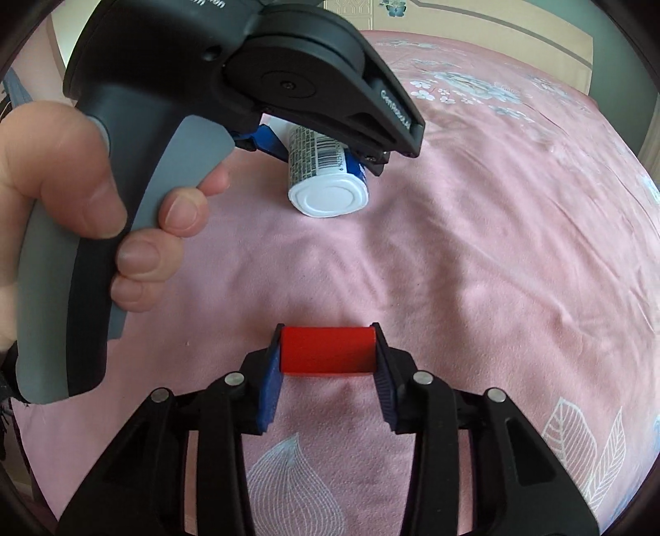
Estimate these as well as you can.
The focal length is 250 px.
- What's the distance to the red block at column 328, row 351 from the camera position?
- 97 mm
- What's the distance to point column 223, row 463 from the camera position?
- 42 mm
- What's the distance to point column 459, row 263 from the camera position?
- 130 mm
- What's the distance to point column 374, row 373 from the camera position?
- 98 mm
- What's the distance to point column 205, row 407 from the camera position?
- 58 mm
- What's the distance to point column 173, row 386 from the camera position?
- 114 mm
